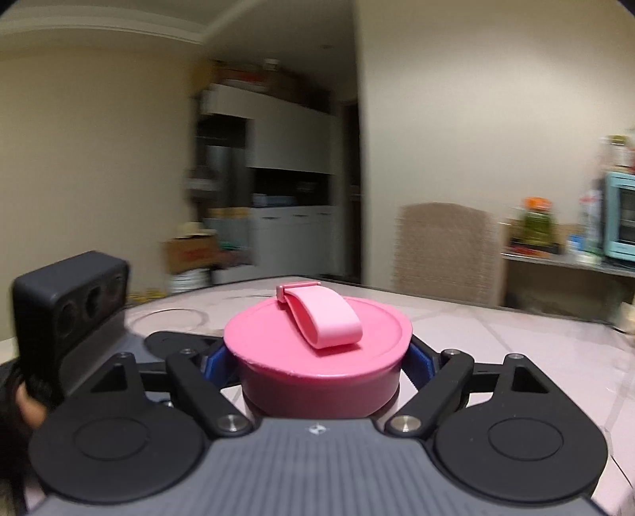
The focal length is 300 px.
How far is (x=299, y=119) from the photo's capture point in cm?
260.6

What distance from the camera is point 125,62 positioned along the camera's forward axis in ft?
4.930

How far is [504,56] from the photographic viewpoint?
2.823ft

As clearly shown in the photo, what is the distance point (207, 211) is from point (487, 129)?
218.4cm

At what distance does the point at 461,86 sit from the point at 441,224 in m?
0.666

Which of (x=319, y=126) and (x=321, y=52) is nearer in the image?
(x=321, y=52)

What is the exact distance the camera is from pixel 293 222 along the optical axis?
2727 millimetres

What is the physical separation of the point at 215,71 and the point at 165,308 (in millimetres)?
2163

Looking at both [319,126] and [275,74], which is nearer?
[275,74]

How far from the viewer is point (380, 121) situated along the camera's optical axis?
1350 millimetres

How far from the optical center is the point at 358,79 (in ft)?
8.541

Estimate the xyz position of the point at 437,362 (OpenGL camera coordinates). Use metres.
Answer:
(0.045, -0.036, -0.104)

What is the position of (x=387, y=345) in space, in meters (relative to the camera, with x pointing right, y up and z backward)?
(0.029, -0.033, -0.122)

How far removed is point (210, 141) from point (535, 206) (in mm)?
2388

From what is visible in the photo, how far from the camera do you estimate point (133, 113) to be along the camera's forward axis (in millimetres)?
1704

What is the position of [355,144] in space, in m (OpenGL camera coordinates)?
(0.379, 1.336, -2.992)

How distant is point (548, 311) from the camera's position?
922 mm

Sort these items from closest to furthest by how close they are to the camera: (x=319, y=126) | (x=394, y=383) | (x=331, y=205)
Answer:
(x=394, y=383), (x=319, y=126), (x=331, y=205)

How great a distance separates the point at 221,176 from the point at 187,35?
1.311m

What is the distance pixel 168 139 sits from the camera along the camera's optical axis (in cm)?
199.3

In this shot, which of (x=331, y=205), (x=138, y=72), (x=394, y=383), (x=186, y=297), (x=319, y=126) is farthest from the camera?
(x=331, y=205)

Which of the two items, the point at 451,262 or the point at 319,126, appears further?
the point at 319,126

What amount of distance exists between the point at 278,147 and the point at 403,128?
1486 millimetres
